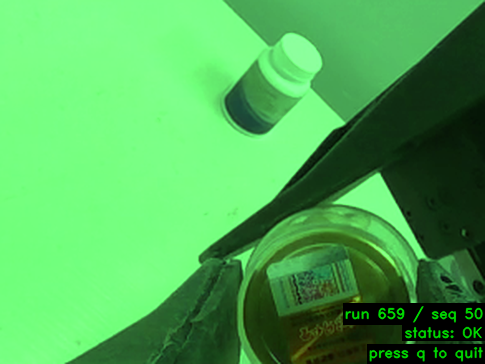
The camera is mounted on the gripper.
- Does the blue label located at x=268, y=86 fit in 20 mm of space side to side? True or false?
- False.
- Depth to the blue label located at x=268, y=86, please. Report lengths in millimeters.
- 521 mm.
